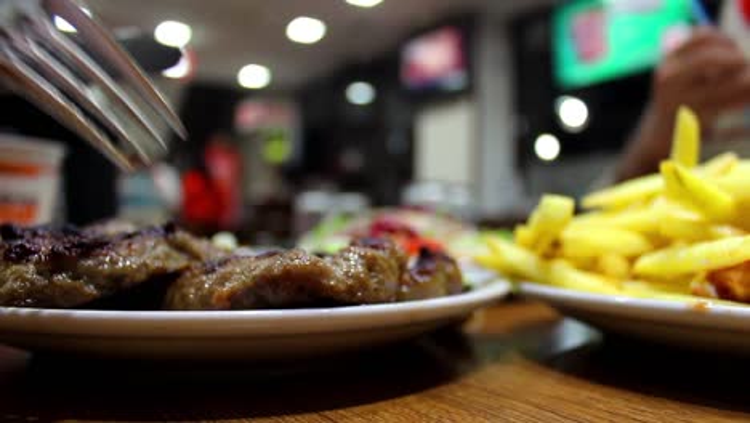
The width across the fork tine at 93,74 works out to 0.4 centimetres.
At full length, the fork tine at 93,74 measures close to 4.9 centimetres.
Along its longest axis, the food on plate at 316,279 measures 7.7 centimetres.
